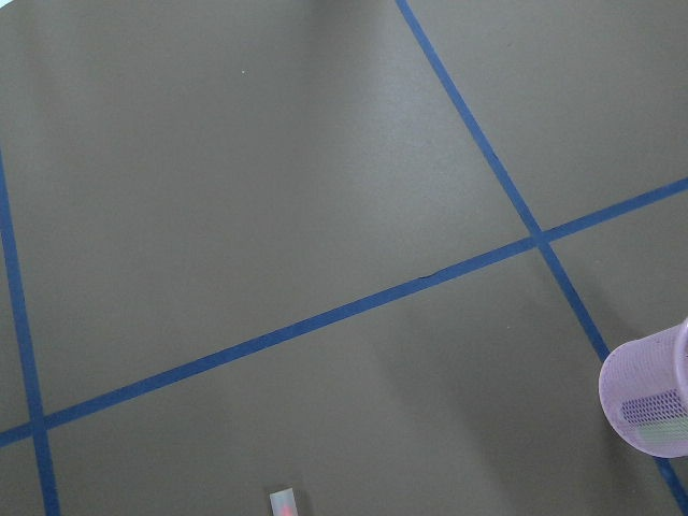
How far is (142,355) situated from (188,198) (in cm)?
13.3

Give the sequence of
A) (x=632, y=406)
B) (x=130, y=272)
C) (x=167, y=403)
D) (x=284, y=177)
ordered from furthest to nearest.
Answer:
(x=284, y=177)
(x=130, y=272)
(x=167, y=403)
(x=632, y=406)

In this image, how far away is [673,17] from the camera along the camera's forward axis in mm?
482

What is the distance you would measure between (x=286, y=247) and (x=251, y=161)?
8.6 cm

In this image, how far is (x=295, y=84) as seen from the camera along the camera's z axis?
457 mm

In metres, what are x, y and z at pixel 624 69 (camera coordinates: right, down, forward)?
(0.260, -0.177, 0.461)

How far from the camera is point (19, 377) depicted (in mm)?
369

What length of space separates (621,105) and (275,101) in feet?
1.022

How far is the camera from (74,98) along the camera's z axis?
1.488ft

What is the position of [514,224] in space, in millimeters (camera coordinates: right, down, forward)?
(139, -29, 408)

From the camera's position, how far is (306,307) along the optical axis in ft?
1.266

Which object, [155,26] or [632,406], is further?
[155,26]

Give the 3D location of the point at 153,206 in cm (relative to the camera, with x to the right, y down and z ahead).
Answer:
(-15.9, -4.4, 41.6)

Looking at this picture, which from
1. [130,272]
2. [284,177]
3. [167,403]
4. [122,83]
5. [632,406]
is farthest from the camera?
[122,83]

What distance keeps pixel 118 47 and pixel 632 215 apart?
0.485m

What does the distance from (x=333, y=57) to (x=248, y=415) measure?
326 mm

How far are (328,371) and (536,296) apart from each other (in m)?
0.171

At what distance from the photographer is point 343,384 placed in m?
0.366

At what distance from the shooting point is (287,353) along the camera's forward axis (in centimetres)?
37.4

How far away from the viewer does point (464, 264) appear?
0.397 meters

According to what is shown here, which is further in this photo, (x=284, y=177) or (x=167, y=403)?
(x=284, y=177)

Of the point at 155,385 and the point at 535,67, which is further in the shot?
the point at 535,67

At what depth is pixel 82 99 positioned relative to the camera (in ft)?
1.487
